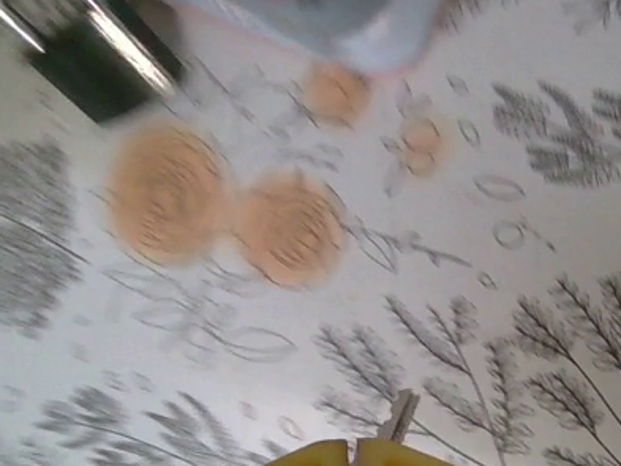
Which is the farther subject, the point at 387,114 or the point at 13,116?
the point at 13,116

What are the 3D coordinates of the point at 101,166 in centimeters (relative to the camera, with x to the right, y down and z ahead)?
(-6.3, -2.0, 18.9)

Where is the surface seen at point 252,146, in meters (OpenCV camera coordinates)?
(-0.016, -0.024, 0.169)

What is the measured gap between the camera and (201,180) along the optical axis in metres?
0.175

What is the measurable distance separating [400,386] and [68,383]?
0.344 ft

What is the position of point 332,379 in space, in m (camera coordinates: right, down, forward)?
(0.006, 0.038, 0.158)

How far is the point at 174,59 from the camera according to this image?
0.563ft

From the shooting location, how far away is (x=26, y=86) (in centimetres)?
20.2

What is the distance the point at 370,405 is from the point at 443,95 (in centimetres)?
7.9

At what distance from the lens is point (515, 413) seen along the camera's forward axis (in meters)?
0.140

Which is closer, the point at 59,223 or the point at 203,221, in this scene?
the point at 203,221

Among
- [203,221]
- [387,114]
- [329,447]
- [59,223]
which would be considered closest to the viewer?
[329,447]

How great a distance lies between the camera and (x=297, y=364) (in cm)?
16.2

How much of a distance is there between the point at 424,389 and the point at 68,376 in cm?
11.1

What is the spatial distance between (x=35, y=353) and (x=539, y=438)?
151 millimetres

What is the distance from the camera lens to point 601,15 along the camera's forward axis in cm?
13.5

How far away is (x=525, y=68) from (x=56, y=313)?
6.03 inches

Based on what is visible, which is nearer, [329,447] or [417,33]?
[329,447]

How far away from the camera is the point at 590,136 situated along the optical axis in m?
0.135

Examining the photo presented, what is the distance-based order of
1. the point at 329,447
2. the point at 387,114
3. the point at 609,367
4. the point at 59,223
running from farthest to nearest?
the point at 59,223
the point at 387,114
the point at 609,367
the point at 329,447

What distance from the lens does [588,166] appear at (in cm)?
13.5

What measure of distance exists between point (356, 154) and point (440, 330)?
4.9cm

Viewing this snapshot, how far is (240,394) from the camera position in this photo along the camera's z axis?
0.168 metres
